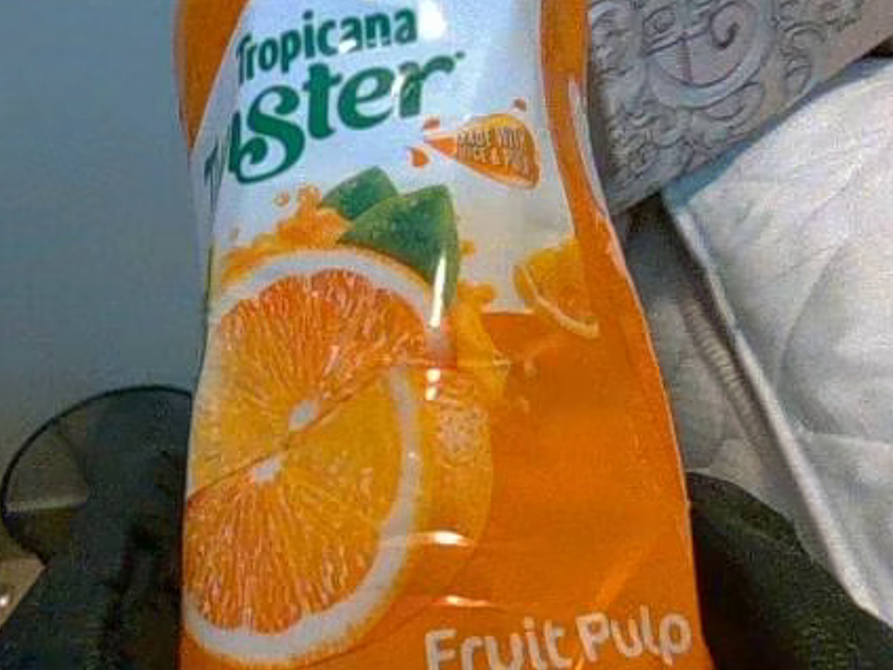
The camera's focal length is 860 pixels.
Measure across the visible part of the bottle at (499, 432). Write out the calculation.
Physical span: about 4.2 cm
Edge pixels: (190, 434), (675, 431)
Span in the image = sqrt((675 - 190)^2 + (434 - 431)^2) = 485 px
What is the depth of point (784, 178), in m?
0.488
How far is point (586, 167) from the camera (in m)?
0.084
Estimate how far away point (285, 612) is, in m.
0.064
